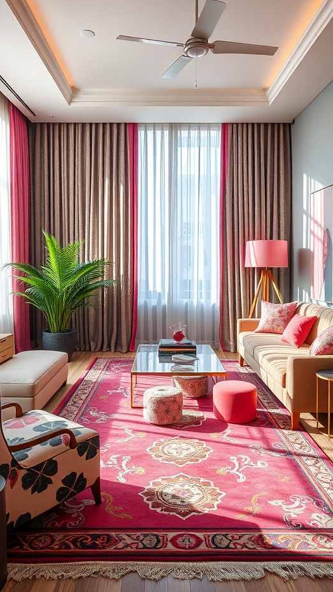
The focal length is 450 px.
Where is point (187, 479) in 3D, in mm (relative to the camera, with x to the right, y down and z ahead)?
(116, 1024, 2539)

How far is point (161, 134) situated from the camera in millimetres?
6058

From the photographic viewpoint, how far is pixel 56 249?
17.5 ft

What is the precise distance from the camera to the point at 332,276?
4.49 meters

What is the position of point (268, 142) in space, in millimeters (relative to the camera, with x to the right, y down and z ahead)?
(1353, -2042, 5967)

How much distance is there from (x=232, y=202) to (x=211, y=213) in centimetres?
31

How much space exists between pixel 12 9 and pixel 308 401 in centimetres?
351

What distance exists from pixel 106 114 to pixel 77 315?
8.60 ft

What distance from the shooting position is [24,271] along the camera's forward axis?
5320 mm

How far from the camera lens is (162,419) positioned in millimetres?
3342

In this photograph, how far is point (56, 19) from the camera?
3.69 metres

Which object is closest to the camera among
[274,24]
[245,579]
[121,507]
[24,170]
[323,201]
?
[245,579]

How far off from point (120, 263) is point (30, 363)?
103 inches

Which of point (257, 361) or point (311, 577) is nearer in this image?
point (311, 577)

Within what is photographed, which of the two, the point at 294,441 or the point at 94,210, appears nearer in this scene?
the point at 294,441

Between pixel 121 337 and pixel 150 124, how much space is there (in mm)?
2901

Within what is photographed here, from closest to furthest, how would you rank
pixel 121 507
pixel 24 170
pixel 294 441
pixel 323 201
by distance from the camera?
1. pixel 121 507
2. pixel 294 441
3. pixel 323 201
4. pixel 24 170

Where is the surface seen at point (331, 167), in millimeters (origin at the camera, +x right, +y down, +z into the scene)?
(1662, -1293, 4523)

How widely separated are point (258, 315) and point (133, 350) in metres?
1.76

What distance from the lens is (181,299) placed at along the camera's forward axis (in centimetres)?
618

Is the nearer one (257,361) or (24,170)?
(257,361)

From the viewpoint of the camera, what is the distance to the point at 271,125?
6.00m

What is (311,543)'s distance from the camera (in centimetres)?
196
